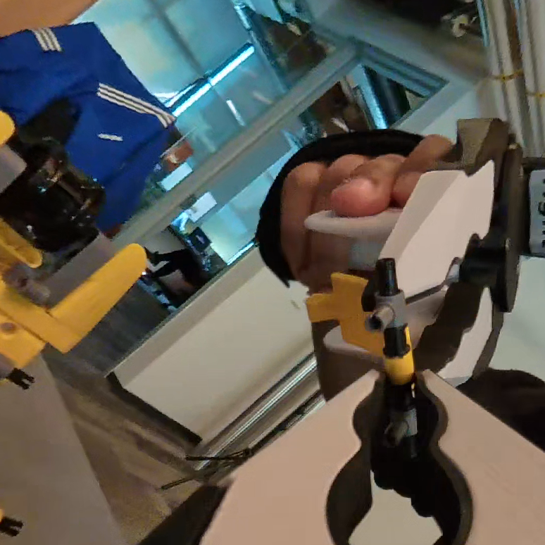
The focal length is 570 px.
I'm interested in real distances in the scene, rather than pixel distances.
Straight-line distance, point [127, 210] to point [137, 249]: 2.1 m.
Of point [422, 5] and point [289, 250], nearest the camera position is point [289, 250].
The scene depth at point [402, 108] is 4.9 m.
